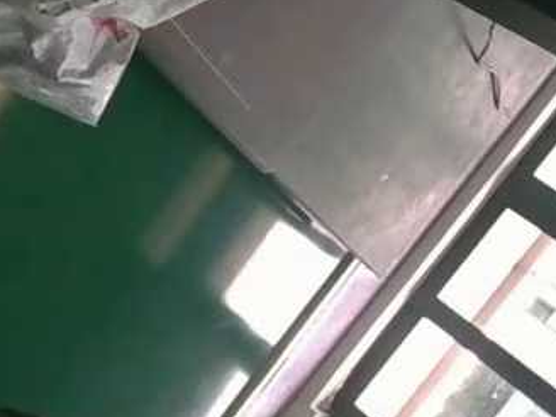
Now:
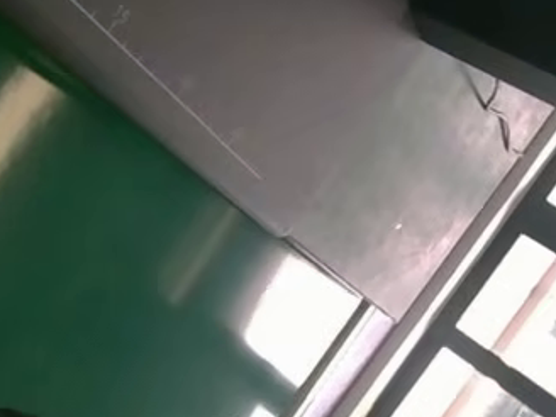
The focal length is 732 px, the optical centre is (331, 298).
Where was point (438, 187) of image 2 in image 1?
[426, 140]
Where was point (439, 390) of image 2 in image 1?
[419, 360]
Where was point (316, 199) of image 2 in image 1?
[303, 137]
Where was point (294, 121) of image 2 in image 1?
[285, 50]
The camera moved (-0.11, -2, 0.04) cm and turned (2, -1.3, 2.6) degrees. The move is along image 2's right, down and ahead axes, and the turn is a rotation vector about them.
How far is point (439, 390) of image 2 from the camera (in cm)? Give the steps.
Same point in image 1: (419, 360)
Lens distortion: small
Corrected for the turn = (419, 360) rotated by (-2, 1.3, -2.6) degrees = (440, 382)
Parallax in y = 382 - 390 = -8 px, too small to triangulate
Estimated depth ≈ 207.7 cm
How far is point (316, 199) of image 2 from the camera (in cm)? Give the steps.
Same point in image 1: (303, 137)
Lens distortion: small
Corrected for the turn = (303, 137) rotated by (-2, 1.3, -2.6) degrees = (313, 165)
Parallax in y = 165 - 199 = -34 px
Pixels from centre = 165 - 298 = -133 px
Depth = (focal length * move down - pixels from centre * move ahead) / parallax = (732 * (-2) - (-133) * 0.04) / (-34) = (-1464 - (-5.32)) / (-34) = -1458.68 / (-34) = 42.9 cm
